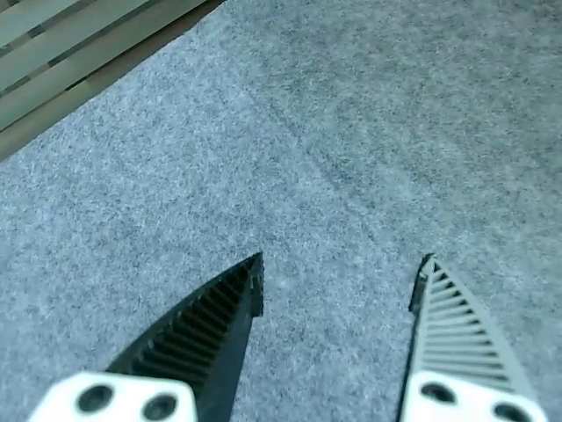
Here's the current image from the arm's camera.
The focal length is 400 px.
Estimate the distance from the camera to point (469, 247). In cm, please. Round it. Leave out the unit. 18
Looking at this photo, what's the depth of point (397, 47)? In cm, please. Round it. Leave out the unit. 22
How do point (245, 42) and point (129, 334) compare, which is closer to the camera? point (129, 334)
Point (447, 16) is how far from the camera? In cm, please. Round it. Leave out the unit. 22
